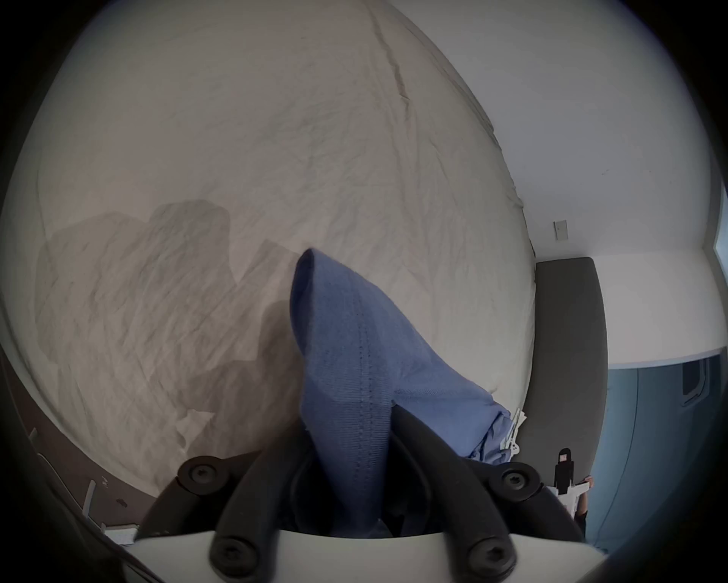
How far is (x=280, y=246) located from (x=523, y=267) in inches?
40.46

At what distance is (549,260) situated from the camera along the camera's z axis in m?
1.250

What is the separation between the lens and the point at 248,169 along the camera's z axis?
0.361 ft

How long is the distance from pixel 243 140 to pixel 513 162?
4.608ft

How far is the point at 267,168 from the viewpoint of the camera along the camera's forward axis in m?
0.118

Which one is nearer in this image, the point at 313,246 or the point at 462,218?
the point at 313,246

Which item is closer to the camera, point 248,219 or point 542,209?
point 248,219

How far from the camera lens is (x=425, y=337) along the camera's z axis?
0.223 metres

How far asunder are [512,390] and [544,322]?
29.69 inches

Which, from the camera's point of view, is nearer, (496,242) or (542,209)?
(496,242)

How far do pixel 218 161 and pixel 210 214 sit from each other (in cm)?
3.6

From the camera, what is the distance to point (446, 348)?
25.5 cm

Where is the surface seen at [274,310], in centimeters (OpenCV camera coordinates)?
(-5.3, 1.0, 11.9)

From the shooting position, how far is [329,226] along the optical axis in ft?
0.492

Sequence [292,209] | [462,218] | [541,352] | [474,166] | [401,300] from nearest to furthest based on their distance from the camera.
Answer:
[292,209], [401,300], [462,218], [474,166], [541,352]

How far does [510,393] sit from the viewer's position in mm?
588

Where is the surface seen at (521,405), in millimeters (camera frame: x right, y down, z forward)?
(812, 583, 819)

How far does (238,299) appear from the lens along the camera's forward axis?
105mm

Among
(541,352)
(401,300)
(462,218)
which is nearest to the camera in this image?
(401,300)

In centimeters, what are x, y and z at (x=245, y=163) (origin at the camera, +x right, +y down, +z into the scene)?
(-7.6, -8.2, 10.8)

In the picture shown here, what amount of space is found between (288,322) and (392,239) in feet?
0.397

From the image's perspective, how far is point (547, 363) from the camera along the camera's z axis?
0.891 m

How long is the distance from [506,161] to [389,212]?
4.224 ft
